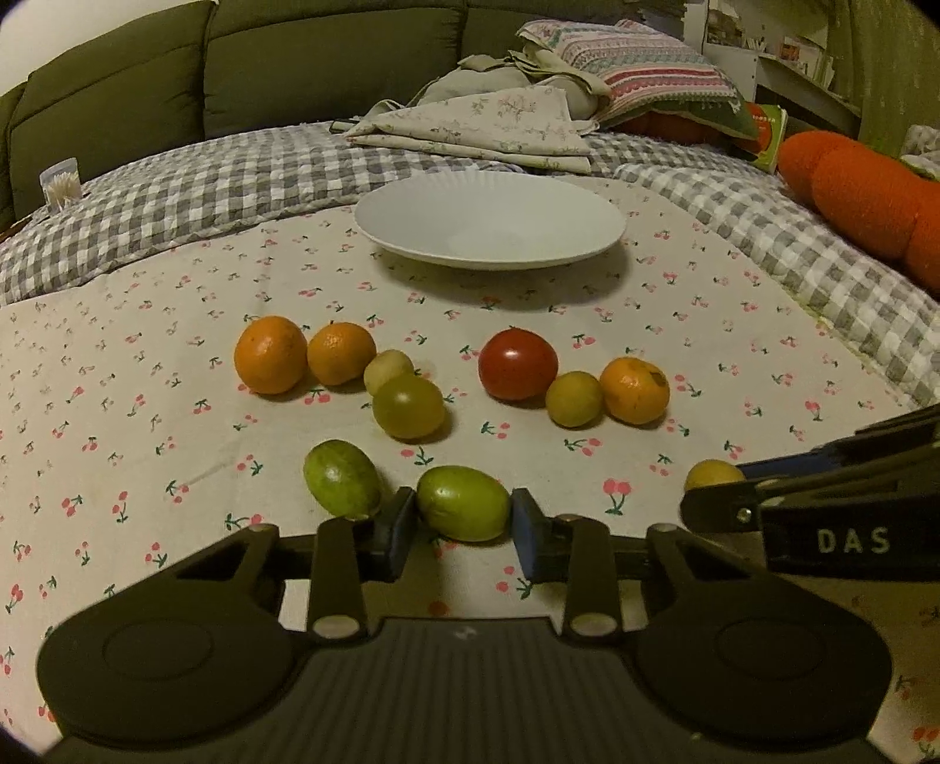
Operator: If the image is covered over from the bottom upward, is the red tomato near (517,362) hidden before the oval green fruit near (462,502)?
Robot: no
Operator: Is a rightward sweep from the image centre the one that risks meeting the cherry-print cloth near (138,452)?
Robot: no
